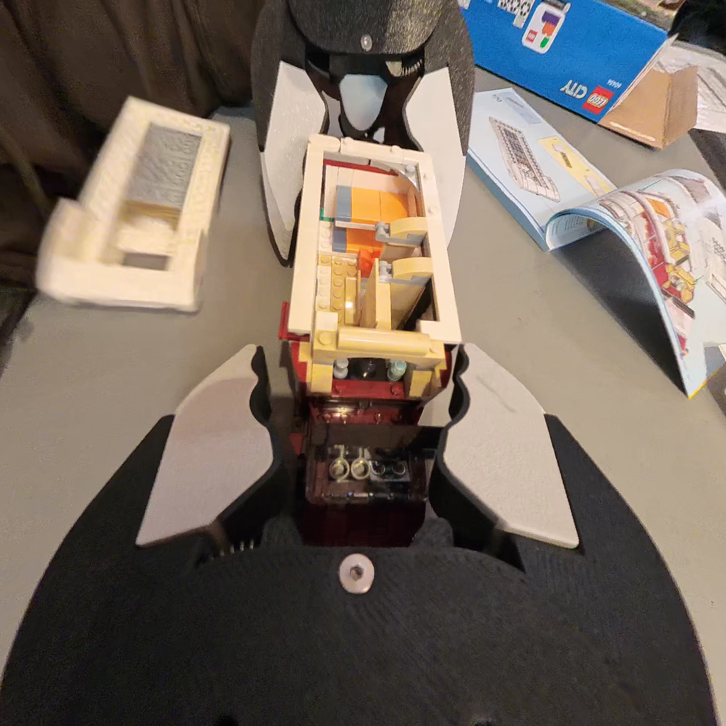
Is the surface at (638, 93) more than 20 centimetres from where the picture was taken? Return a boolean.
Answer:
true
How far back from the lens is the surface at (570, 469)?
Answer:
approx. 7 centimetres
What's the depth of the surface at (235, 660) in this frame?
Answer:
approx. 4 centimetres
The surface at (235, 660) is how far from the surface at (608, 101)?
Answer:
approx. 51 centimetres
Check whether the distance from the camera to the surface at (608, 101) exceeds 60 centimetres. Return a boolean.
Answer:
false
